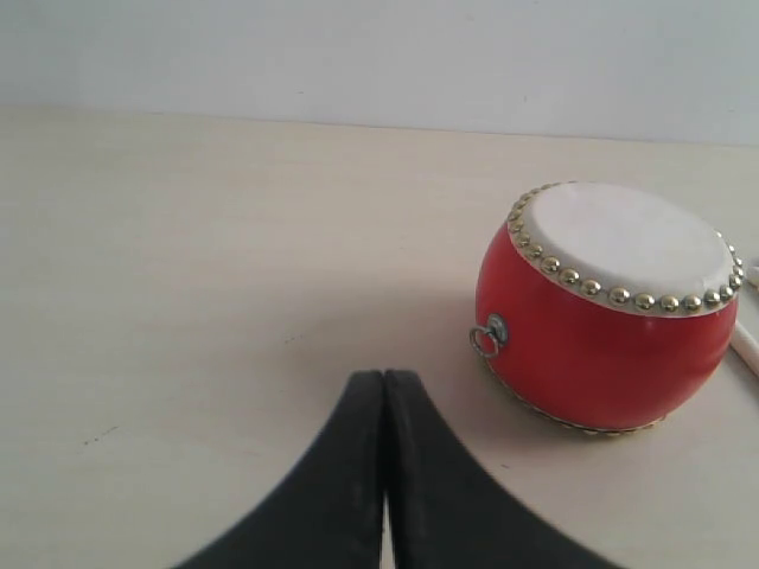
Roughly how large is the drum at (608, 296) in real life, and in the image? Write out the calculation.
Real span ≈ 14.5 cm
Edges: (548, 416), (658, 197)
Apparent span = sqrt((658 - 548)^2 + (416 - 197)^2) = 245 px
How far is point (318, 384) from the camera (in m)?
0.348
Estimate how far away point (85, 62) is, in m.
0.605
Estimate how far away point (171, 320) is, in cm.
38.2
